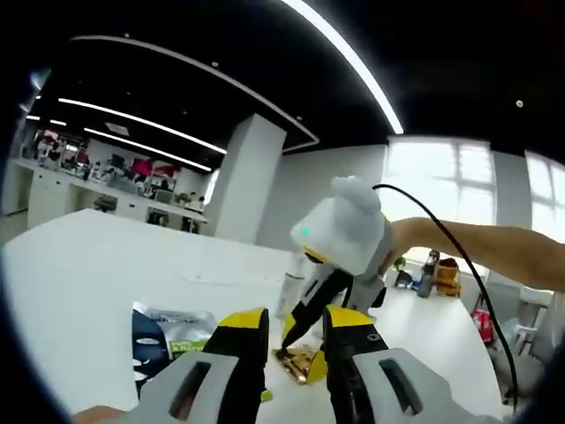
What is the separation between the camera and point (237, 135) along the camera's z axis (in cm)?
311.6

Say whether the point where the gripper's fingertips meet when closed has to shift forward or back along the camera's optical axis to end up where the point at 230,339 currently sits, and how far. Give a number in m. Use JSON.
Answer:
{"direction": "back", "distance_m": 0.056}

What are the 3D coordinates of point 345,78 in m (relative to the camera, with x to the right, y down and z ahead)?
(0.690, -1.806, 1.770)

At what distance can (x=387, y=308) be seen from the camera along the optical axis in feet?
1.491

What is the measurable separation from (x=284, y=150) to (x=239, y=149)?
1412 mm

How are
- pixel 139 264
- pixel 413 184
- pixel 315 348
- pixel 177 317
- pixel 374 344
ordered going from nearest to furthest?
pixel 374 344 < pixel 177 317 < pixel 315 348 < pixel 139 264 < pixel 413 184

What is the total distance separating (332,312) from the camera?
0.098 metres

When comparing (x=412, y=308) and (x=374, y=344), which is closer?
(x=374, y=344)

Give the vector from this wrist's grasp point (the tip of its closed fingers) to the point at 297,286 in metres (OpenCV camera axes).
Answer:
(0.015, 0.061, 0.183)

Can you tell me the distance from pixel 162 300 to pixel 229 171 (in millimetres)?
2989

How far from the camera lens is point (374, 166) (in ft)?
8.502

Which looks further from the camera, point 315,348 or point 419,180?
point 419,180

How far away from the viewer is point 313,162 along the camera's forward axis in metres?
3.489

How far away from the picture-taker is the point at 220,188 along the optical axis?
9.877 feet

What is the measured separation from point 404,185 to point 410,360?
2.731m

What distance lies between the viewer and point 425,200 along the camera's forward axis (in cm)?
199.5

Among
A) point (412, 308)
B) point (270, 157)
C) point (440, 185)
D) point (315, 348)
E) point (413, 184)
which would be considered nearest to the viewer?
point (315, 348)

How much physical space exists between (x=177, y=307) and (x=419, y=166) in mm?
2880

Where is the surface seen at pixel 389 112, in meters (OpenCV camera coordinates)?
(1.210, -1.333, 1.770)

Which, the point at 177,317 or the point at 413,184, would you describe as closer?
the point at 177,317

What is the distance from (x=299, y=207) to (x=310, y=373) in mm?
3342

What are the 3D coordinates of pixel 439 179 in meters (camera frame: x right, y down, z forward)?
(1.987, -0.561, 1.877)

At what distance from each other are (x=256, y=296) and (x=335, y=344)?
1.048 feet

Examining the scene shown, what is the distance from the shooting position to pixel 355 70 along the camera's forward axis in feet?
4.329

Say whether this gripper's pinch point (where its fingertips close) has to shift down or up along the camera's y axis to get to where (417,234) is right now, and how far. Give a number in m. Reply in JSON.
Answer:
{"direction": "up", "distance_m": 0.034}

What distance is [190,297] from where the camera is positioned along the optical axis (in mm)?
256

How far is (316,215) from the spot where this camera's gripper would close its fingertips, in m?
0.075
